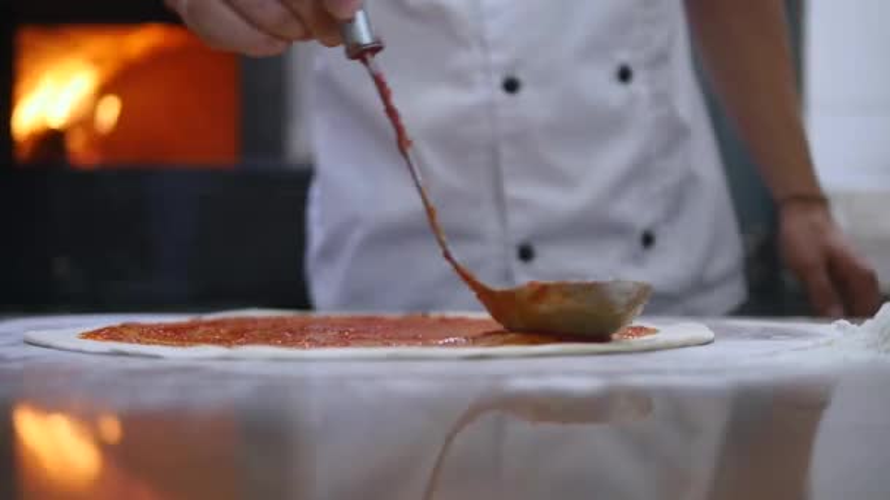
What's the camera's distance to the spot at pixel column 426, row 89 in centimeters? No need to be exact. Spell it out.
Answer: one hundred seven centimetres
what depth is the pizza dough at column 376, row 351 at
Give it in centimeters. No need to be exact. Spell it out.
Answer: seventy-nine centimetres
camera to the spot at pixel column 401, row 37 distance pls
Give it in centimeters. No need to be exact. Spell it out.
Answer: one hundred seven centimetres
